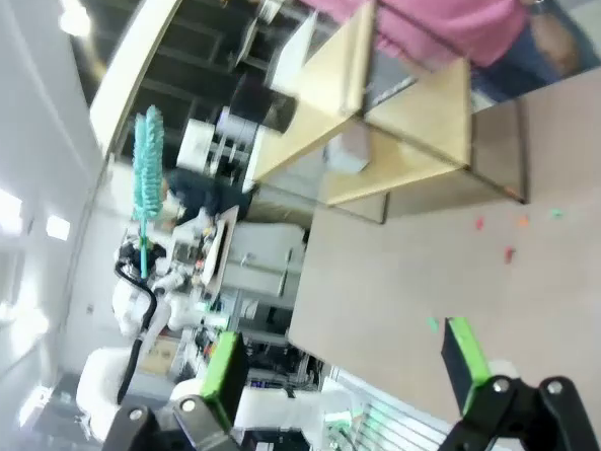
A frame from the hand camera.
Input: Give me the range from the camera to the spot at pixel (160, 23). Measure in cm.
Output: about 386.8cm
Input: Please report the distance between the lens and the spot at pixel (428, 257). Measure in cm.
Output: about 71.2cm
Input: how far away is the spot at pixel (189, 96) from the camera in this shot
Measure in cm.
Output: about 414.0cm
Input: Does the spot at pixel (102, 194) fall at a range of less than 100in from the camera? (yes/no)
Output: no
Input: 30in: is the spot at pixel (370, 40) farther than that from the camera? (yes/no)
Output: no
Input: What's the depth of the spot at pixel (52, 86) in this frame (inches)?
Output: about 91.2in
